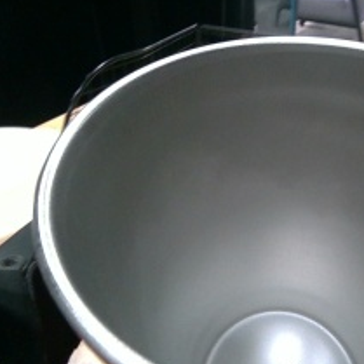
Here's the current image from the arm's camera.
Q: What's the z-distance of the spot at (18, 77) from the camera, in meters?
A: That's 1.266 meters.
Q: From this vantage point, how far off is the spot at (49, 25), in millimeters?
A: Looks like 1298 millimeters.
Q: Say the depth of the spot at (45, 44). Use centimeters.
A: The spot at (45, 44) sits about 130.7 centimeters away.
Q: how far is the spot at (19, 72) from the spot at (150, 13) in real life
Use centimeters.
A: About 55.7 centimeters.
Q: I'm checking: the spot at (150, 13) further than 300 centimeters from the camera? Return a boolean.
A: False
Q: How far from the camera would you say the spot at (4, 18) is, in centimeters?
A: Roughly 117.8 centimeters from the viewpoint.
